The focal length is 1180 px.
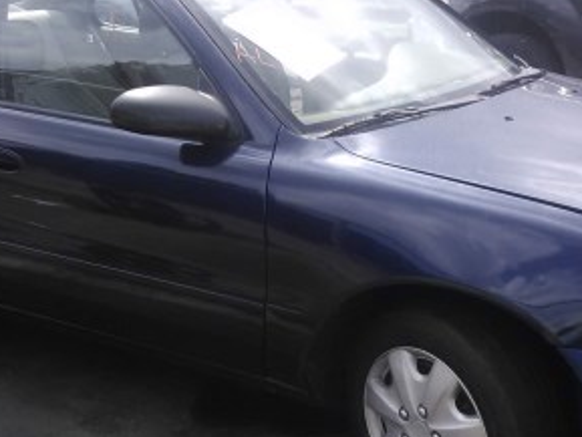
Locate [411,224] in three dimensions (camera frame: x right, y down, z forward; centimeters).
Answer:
(30, 2, 295)

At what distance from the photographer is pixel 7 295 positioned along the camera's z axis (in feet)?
13.0

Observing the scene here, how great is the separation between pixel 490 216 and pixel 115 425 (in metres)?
1.60

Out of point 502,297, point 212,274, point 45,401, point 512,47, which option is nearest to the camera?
point 502,297

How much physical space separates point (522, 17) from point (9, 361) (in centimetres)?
435

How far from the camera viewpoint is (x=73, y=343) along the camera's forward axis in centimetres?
446

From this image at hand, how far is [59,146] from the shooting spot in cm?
363

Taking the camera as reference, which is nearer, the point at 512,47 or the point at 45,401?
the point at 45,401

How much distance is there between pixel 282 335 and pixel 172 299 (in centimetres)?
40

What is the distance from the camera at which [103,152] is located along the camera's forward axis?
11.6 ft

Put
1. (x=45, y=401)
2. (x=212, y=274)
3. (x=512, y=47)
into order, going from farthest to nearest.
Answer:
(x=512, y=47)
(x=45, y=401)
(x=212, y=274)

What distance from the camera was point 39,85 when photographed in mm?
3792

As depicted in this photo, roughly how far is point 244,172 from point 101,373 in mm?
1343

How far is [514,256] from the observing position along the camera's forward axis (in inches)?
111

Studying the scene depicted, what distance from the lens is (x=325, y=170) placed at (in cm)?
315

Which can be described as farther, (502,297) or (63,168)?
(63,168)

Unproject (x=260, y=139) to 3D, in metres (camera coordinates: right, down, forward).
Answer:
(-0.08, -0.22, 3.28)

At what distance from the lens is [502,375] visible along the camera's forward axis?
2.84m

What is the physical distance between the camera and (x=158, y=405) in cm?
399

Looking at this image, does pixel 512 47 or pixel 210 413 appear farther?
pixel 512 47

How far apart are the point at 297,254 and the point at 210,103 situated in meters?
0.49

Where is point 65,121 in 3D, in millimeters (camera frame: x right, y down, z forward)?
(-698, -298, 3666)

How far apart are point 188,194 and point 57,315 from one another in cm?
78
